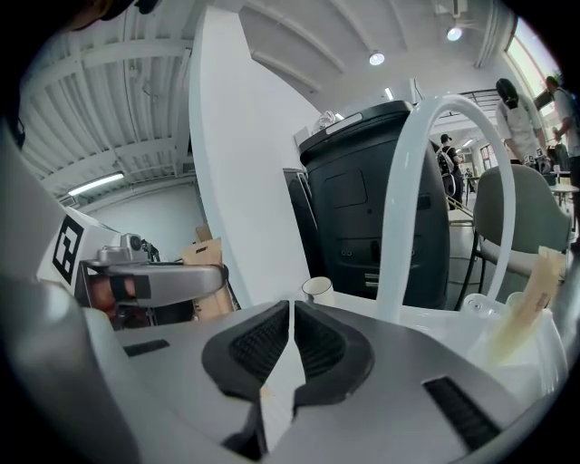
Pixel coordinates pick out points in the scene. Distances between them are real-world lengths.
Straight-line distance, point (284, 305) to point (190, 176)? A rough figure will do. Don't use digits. three thousand eight hundred four millimetres
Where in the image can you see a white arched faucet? (400, 201)
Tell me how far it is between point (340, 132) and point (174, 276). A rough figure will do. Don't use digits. five hundred twenty-nine millimetres
